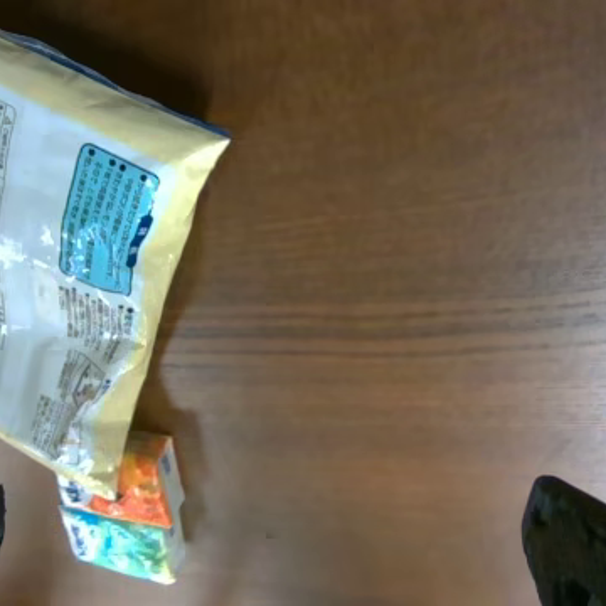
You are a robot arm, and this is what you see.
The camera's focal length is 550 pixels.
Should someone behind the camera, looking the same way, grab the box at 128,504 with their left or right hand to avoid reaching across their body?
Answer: Left.
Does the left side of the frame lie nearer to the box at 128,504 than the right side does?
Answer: Yes.
